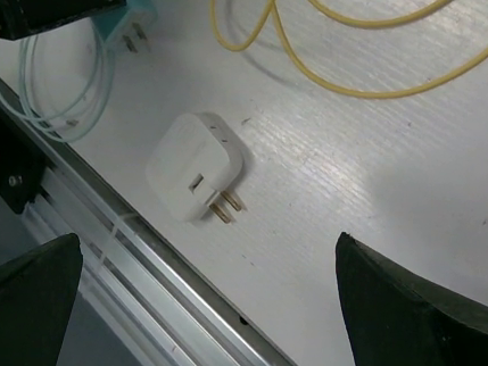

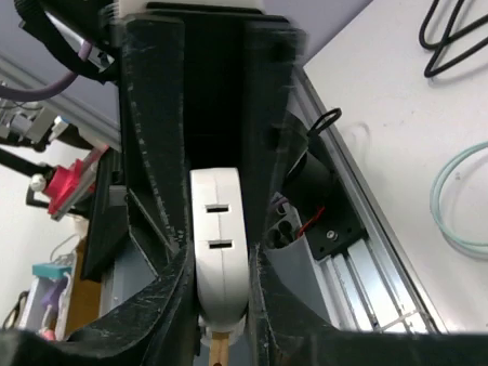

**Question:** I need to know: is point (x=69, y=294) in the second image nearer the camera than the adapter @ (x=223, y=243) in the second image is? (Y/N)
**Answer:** N.

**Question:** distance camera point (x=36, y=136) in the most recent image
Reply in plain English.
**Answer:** The camera is 0.893 m from point (x=36, y=136) in the most recent image.

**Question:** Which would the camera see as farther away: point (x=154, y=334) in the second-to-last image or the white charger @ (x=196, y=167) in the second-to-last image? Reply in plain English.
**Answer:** My answer is point (x=154, y=334) in the second-to-last image.

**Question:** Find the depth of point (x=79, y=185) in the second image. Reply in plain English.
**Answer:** Point (x=79, y=185) in the second image sits about 1.330 m away.

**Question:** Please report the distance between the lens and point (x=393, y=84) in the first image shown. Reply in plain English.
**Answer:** Around 0.238 m.

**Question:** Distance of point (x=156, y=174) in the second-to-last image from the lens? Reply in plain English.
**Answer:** 0.314 m.

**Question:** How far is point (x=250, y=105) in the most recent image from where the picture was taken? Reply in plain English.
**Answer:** Depth: 0.169 m.

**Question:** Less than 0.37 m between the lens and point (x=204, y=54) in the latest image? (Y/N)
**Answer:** Y.

